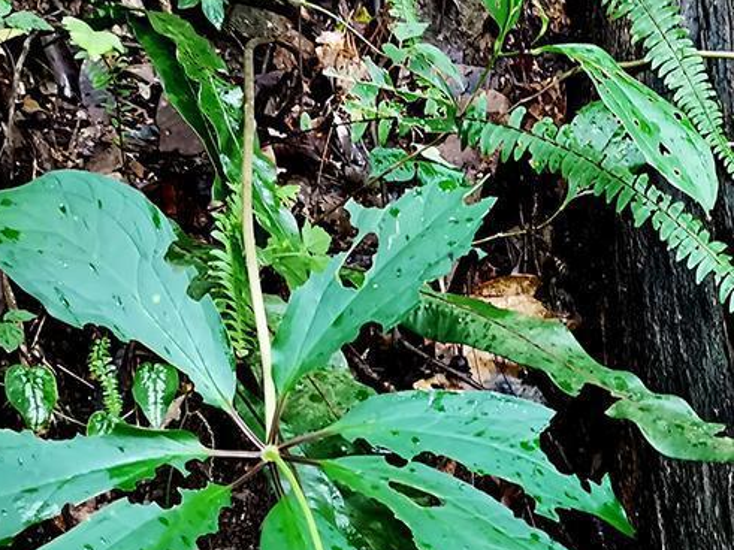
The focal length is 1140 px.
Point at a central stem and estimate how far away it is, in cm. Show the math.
Location: (250, 238)
Edge pixels: (247, 44), (268, 438)
Span in pixels = √((268 - 247)² + (438 - 44)²) = 395 px
Physical span ≈ 15.9 cm
Depth = focal length · physical span / span in pixels = 1140 · 15.9 / 395 = 45.9 cm
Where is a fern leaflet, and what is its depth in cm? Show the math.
Location: (232, 278)
Edge pixels: (229, 193), (241, 357)
Span in pixels = √((241 - 229)² + (357 - 193)²) = 164 px
Physical span ≈ 7.2 cm
Depth = focal length · physical span / span in pixels = 1140 · 7.2 / 164 = 50.0 cm
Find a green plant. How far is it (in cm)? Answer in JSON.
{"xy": [304, 519], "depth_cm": 40.3}
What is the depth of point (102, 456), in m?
0.402
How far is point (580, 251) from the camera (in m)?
0.657
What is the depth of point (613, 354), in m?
0.603
